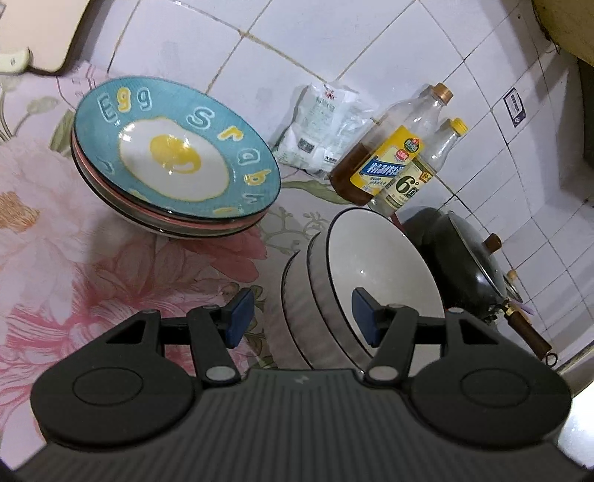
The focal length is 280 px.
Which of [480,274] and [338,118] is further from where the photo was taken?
[480,274]

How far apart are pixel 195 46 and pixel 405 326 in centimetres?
37.5

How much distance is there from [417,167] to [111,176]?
468 millimetres

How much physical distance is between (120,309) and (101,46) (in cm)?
34.2

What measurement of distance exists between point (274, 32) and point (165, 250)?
0.300 metres

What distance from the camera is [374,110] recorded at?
0.395 metres

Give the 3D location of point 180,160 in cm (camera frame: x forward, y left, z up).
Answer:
(22.6, 10.6, 6.2)

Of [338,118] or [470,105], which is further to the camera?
[470,105]

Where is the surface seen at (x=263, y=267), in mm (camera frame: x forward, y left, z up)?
(241, 32, -34)

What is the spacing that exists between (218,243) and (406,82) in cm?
38.3

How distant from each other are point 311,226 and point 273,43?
0.249 m

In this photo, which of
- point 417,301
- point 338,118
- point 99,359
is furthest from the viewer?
point 338,118

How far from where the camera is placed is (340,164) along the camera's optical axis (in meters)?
0.477

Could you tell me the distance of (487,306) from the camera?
0.445 metres

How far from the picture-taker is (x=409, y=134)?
390mm

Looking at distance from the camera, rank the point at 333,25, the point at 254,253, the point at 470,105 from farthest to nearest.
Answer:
the point at 470,105
the point at 333,25
the point at 254,253

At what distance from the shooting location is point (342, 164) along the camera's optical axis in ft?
1.557

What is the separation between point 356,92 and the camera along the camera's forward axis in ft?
1.195

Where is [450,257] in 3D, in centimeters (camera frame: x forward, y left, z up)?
(48.2, -29.6, -5.4)

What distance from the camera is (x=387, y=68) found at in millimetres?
359

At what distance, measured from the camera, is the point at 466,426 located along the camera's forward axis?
0.120 feet

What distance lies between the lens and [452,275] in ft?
1.556

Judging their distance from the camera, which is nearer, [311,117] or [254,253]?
[254,253]
